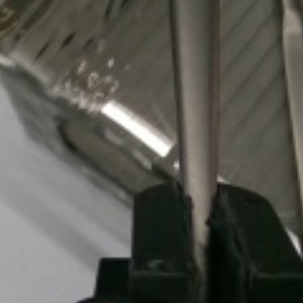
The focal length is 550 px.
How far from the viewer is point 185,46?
0.087m

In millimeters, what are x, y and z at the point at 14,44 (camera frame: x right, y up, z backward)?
(-50, 39, -203)

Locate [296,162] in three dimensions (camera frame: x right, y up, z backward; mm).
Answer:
(63, -5, -242)

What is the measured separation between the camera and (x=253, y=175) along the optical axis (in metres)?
0.242

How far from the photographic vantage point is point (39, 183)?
0.239m

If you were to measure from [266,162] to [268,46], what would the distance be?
0.190ft

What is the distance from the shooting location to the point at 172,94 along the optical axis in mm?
255

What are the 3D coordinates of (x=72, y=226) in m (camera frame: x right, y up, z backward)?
(-0.034, -0.032, -0.232)

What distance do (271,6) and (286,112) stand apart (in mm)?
56

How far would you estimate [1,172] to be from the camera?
0.240 m

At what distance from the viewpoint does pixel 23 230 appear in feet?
0.758

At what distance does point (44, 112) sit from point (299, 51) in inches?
5.10

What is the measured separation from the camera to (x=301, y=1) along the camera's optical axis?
27.4 centimetres

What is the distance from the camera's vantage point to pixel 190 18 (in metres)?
0.086

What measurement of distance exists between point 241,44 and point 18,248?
0.139 m

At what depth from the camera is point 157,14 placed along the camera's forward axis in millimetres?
269
